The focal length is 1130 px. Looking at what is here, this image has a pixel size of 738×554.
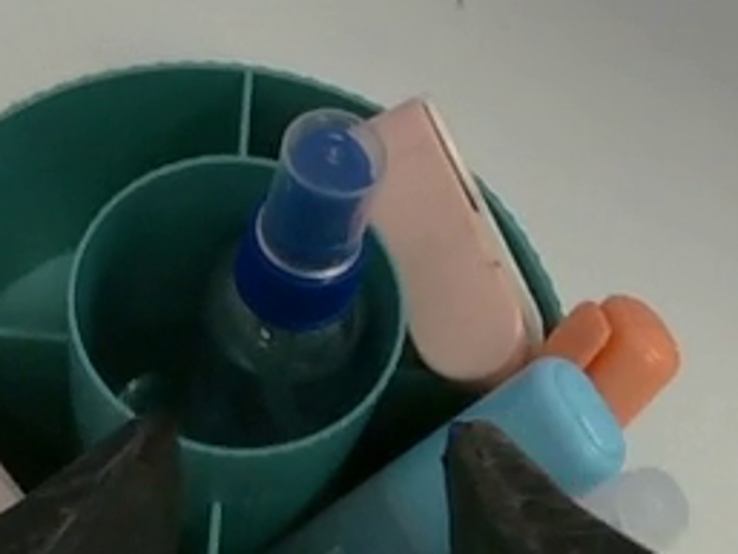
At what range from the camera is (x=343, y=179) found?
178 millimetres

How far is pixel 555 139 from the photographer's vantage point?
1.284ft

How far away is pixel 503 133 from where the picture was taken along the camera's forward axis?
38.8 centimetres

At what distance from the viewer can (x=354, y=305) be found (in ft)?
0.679

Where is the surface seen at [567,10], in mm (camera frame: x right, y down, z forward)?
(74, -100, 426)

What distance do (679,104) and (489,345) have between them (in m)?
0.232

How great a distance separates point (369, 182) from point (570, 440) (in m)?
0.054

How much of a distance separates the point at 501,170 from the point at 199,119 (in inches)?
5.33

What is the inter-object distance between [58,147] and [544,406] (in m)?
0.139

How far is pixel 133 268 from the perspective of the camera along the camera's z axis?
22.8cm

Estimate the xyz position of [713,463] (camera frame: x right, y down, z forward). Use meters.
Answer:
(0.104, 0.057, 0.339)

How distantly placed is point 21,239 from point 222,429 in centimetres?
9.0

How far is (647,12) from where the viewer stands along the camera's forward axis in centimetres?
43.4

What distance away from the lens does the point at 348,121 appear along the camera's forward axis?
0.181 meters

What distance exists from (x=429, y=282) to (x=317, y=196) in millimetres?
45

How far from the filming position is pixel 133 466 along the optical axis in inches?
4.94

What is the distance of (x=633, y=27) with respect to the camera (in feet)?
1.406

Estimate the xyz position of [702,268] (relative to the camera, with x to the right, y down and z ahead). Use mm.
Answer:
(111, -3, 376)
